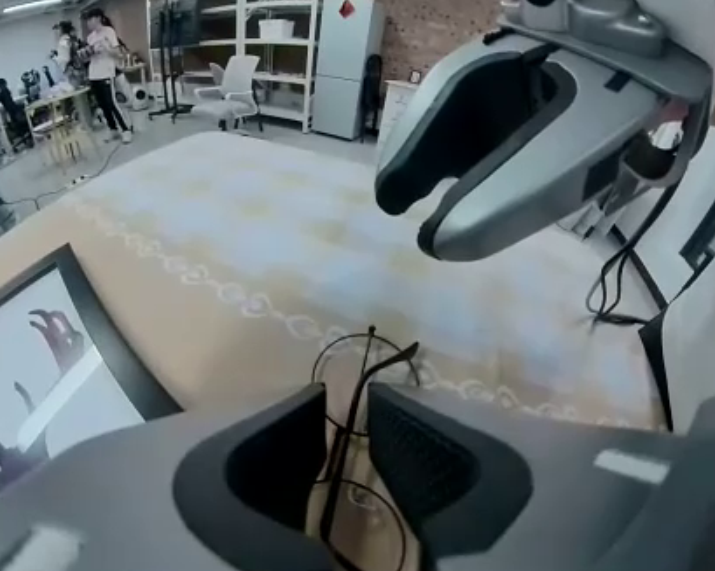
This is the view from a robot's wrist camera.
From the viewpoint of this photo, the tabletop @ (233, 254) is 18 cm away.
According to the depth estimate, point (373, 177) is 31 cm from the camera.
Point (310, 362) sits 14 cm from the camera.
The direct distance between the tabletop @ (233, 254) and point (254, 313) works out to 6 cm.
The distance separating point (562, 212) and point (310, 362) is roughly 13 cm.
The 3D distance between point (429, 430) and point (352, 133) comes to 318 cm.
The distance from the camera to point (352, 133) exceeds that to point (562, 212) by 263 cm.
